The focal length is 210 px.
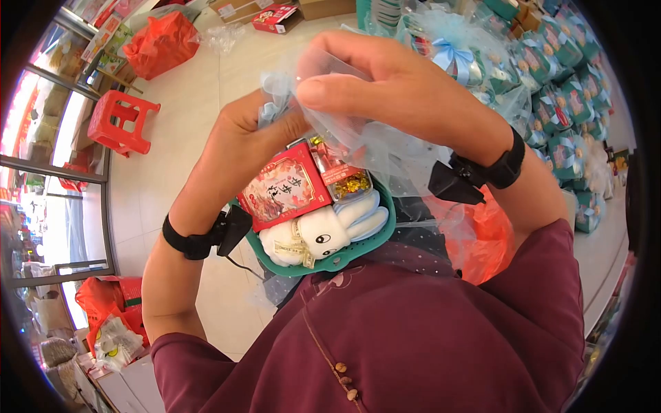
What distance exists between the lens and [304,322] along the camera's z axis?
215 millimetres

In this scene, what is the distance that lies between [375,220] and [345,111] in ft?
0.75

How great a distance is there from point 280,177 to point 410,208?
0.792 ft

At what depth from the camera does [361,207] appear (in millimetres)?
311

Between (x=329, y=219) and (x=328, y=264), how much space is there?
74 millimetres

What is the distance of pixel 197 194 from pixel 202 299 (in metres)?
0.33

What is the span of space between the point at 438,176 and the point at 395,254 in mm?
181

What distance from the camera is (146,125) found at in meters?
0.97

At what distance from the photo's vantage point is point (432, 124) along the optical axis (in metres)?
0.11

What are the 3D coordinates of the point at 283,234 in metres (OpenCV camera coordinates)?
(-0.052, 0.046, 0.319)

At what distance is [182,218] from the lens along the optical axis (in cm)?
17.2

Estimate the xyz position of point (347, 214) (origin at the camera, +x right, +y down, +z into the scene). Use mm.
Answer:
(44, 14, 309)

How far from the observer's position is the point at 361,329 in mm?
190

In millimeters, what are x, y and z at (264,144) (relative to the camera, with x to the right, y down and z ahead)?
(-43, -49, 163)

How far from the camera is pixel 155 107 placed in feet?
3.21

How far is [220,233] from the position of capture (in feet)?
0.73

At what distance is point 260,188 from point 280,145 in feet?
0.52

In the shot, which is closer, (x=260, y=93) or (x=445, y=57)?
(x=260, y=93)

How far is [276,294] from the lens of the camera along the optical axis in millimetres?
431
